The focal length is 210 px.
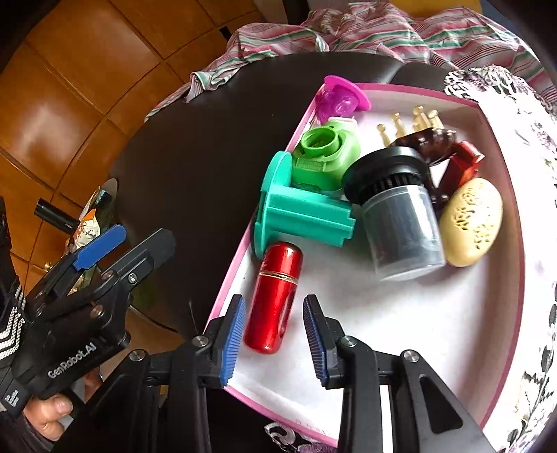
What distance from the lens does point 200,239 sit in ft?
0.70

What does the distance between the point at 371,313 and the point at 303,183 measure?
0.10 metres

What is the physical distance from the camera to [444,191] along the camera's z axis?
10.7cm

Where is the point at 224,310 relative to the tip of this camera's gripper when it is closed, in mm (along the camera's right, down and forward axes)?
(-34, 8, 5)

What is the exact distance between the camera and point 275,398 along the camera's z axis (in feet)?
0.38

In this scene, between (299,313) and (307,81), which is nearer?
(299,313)

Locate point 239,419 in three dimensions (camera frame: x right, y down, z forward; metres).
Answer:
(-0.027, 0.137, 0.124)

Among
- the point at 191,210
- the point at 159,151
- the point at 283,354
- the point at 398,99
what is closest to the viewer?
the point at 283,354

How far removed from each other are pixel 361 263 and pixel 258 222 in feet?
0.24

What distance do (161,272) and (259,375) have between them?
0.16 m

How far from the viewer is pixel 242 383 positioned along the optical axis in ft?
0.41

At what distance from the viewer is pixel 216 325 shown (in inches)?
3.53

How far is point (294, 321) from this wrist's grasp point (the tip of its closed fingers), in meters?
0.02

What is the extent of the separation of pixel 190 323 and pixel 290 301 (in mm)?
106

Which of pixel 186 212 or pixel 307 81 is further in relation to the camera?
pixel 307 81

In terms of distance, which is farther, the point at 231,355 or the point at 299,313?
the point at 299,313

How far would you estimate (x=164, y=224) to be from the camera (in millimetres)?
257

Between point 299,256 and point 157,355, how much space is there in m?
0.10

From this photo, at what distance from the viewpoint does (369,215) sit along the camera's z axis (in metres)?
0.11

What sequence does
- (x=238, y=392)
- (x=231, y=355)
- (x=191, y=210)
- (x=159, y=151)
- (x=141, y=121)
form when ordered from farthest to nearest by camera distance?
(x=141, y=121), (x=159, y=151), (x=191, y=210), (x=238, y=392), (x=231, y=355)

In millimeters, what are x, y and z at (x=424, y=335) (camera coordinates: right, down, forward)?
(91, 55, 98)

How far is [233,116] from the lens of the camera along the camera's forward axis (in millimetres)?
307

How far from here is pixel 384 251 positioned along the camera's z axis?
0.10 metres

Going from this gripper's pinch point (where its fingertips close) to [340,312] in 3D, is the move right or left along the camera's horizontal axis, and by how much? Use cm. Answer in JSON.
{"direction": "right", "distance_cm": 4.1}

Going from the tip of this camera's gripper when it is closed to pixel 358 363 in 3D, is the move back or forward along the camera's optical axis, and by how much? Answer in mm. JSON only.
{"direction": "back", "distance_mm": 67}

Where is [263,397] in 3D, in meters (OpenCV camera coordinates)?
(-0.007, 0.100, 0.113)

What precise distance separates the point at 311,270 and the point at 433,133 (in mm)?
121
